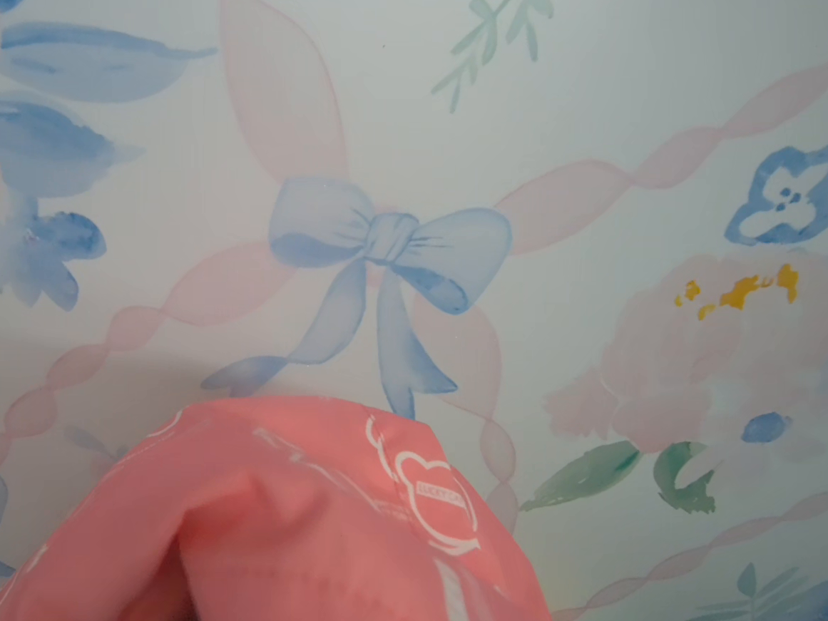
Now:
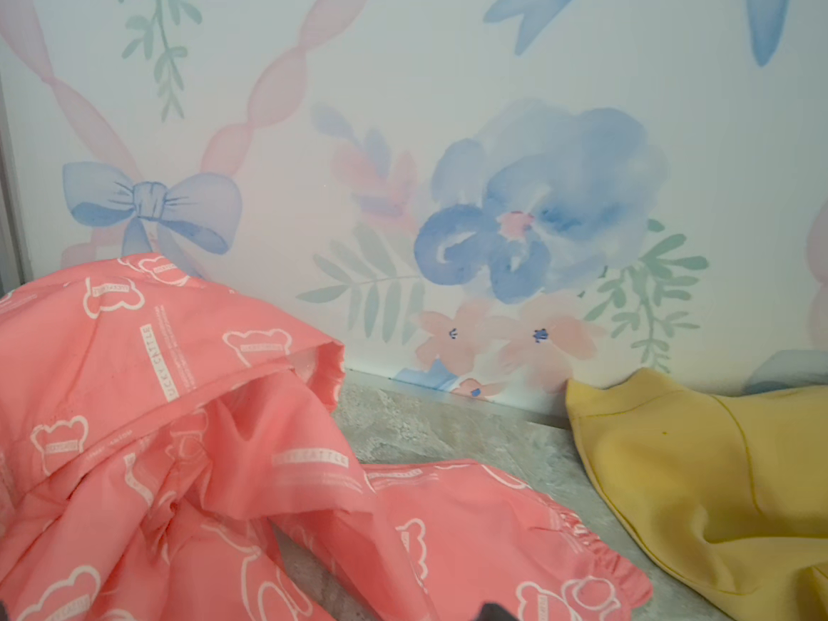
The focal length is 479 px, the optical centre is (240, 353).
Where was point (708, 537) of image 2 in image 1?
out of view
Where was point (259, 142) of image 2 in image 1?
[18, 447]
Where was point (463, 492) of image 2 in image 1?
out of view
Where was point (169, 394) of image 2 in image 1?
out of view
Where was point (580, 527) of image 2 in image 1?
out of view
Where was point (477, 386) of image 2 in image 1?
out of view
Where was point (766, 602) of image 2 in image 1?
out of view
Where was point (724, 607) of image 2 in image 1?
out of view
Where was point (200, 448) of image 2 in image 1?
out of view
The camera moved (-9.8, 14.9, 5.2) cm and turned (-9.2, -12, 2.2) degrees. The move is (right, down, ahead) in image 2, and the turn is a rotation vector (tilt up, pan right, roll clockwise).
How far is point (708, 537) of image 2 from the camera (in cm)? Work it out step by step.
Match in image 1: out of view, so can't triangulate
Estimated depth ≈ 31.7 cm
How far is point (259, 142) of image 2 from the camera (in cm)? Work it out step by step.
Match in image 1: (18, 447)
Lens distortion: small, but non-square pixels can throw off triangulation
Estimated depth ≈ 33.6 cm
